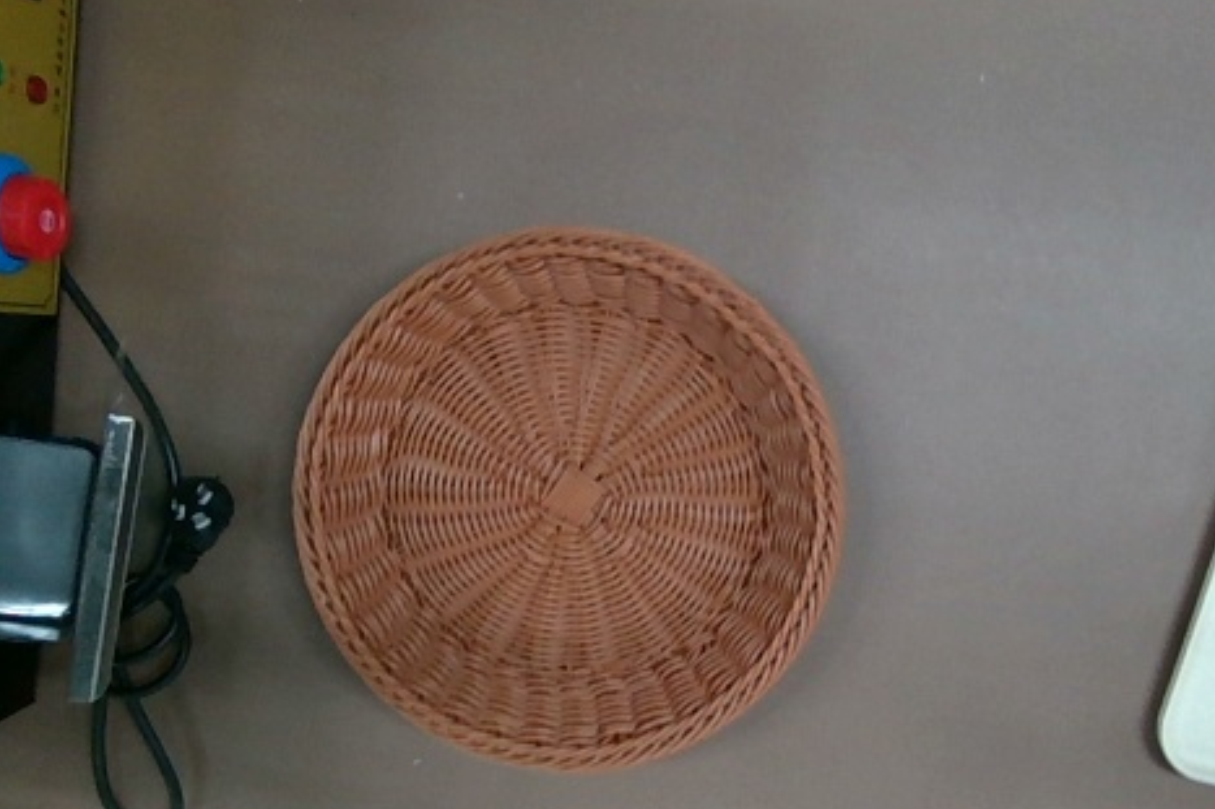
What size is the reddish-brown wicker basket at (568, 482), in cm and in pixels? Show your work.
Actual size ≈ 28.8 cm
Edges: (295, 499), (841, 499)
Size in the image = 841 - 295 = 546 px
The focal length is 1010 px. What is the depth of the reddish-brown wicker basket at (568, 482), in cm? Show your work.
Depth = focal length * actual size / size in the image = 1010 * 28.8 / 546 = 53.3 cm
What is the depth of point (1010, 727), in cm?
61.3
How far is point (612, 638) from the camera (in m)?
0.583
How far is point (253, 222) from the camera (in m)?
0.562
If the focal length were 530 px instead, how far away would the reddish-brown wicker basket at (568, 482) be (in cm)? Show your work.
Depth = focal length * actual size / size in the image = 530 * 28.8 / 546 = 28.0 cm
